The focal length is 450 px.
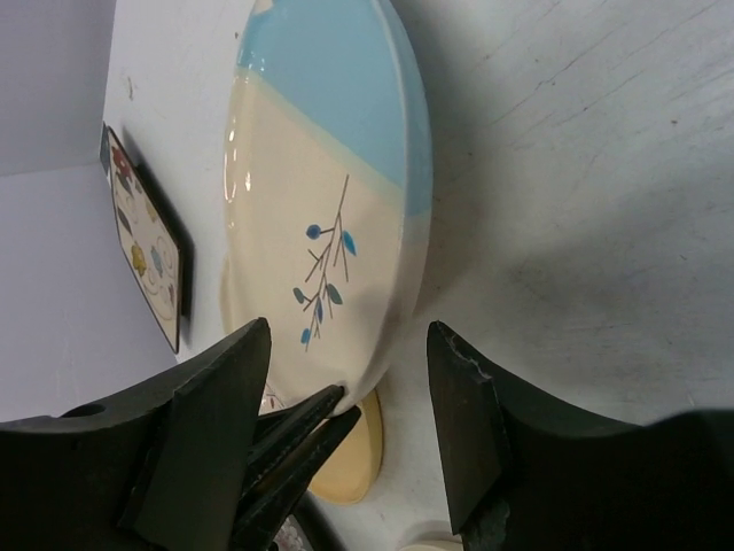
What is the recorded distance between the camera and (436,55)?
169 millimetres

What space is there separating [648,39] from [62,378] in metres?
0.76

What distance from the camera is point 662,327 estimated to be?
136 mm

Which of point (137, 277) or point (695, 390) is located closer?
point (695, 390)

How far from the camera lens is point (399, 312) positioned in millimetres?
159

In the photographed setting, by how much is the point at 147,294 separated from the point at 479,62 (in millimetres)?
590

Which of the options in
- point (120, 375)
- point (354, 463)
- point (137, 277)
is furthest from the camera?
point (120, 375)

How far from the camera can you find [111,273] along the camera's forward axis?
711 millimetres

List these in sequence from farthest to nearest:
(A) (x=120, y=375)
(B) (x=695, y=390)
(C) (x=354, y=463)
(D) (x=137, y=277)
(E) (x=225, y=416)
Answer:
(A) (x=120, y=375) > (D) (x=137, y=277) > (C) (x=354, y=463) > (B) (x=695, y=390) > (E) (x=225, y=416)

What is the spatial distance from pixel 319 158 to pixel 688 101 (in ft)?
0.46

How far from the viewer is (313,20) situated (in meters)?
0.20

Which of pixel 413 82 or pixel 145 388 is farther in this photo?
pixel 413 82

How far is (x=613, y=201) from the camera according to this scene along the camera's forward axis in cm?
13.6

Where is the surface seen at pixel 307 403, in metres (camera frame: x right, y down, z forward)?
(-0.025, 0.051, 0.189)

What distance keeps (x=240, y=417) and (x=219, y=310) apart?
13.82 inches

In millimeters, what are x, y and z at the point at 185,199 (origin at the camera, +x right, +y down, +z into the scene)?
(-179, -81, 439)

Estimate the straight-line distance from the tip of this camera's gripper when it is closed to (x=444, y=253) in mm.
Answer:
68

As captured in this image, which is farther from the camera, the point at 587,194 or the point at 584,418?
the point at 587,194

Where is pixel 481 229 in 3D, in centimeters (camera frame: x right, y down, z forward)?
(4.5, -2.1, 17.7)

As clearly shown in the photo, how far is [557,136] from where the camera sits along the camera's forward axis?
0.470ft

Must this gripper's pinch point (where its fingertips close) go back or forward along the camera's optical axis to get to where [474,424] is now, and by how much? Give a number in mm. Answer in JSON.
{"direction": "back", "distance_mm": 62}

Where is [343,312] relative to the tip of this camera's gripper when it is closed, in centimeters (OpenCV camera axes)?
(-0.5, -0.3, 5.7)

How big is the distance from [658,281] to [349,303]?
0.384 ft

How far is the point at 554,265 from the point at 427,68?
0.09m

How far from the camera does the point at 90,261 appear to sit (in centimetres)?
69.9

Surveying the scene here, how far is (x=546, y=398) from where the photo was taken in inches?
3.34

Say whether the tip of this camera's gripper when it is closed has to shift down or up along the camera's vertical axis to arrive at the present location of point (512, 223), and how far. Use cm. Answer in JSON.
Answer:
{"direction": "up", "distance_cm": 3.8}
